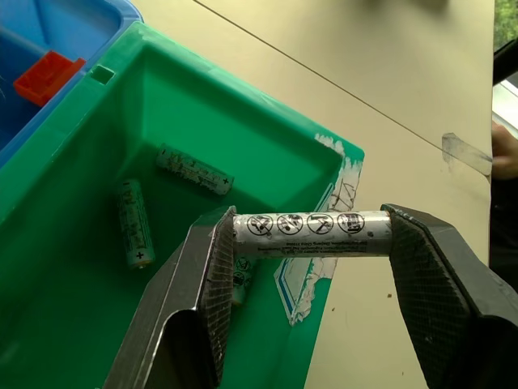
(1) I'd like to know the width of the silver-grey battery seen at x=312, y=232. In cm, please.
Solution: 1.3 centimetres
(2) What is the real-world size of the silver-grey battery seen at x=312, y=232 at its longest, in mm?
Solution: 46 millimetres
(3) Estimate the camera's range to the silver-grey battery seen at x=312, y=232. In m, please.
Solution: 0.095 metres
